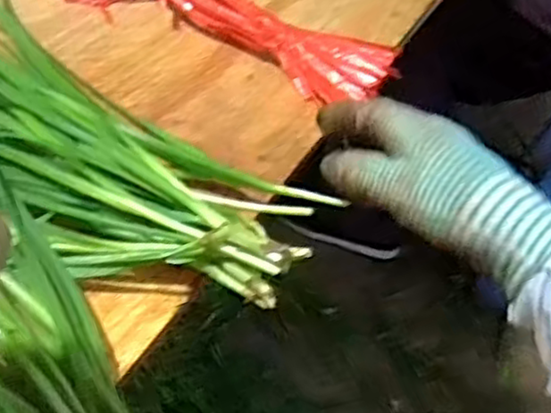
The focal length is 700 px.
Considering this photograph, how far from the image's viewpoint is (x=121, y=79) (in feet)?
1.711

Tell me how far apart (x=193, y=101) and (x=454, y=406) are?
2.714 ft

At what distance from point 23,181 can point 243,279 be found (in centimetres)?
14.3

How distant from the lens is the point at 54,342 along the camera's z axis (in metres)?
0.323

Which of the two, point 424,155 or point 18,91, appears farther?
point 18,91

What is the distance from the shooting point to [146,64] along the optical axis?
53.9 centimetres

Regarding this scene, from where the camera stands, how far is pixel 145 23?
583 mm

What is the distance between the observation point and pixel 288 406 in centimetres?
106.2

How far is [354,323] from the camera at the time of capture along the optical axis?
1217mm

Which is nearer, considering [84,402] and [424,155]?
[84,402]

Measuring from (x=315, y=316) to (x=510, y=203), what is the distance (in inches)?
33.25

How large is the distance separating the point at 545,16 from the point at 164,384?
2.346 feet

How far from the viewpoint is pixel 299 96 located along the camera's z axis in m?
0.541

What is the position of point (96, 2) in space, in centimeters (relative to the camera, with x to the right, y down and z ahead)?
(-15.4, -17.5, 59.0)

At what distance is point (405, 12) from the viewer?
672 mm

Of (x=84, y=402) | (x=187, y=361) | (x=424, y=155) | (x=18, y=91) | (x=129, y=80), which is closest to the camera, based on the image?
(x=84, y=402)

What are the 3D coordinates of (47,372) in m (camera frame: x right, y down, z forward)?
(-0.104, 0.076, 0.305)

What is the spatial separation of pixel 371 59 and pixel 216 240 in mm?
229

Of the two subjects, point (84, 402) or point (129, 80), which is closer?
point (84, 402)

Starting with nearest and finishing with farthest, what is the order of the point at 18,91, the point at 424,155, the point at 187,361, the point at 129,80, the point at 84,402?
1. the point at 84,402
2. the point at 424,155
3. the point at 18,91
4. the point at 129,80
5. the point at 187,361

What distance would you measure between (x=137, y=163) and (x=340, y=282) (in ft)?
2.841

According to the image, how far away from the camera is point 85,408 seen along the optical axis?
11.91 inches

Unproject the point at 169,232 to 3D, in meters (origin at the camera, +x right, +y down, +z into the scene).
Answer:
(-0.059, 0.014, 0.381)
